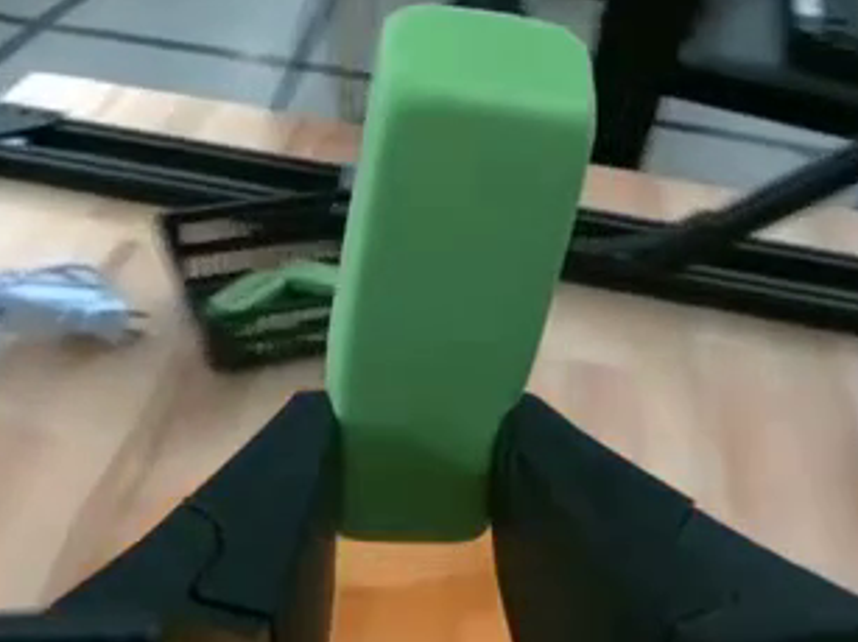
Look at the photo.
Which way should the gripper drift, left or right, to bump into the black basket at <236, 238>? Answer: left
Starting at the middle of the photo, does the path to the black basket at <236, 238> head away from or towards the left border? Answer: towards
